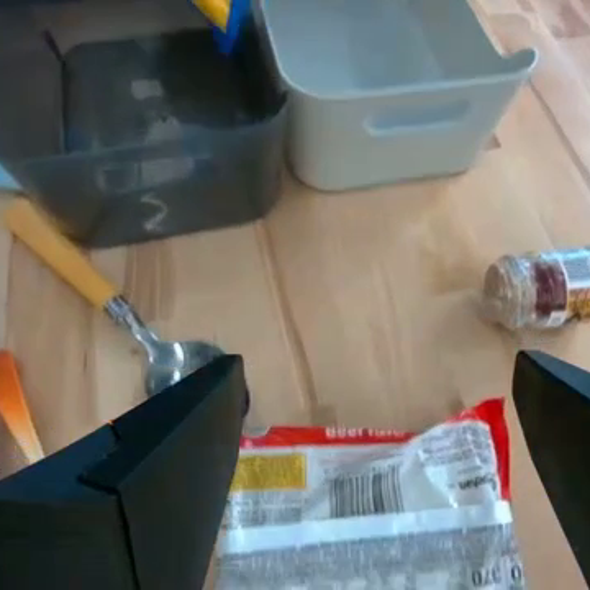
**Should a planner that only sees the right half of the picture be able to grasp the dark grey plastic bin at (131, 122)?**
no

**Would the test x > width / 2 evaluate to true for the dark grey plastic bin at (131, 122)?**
no

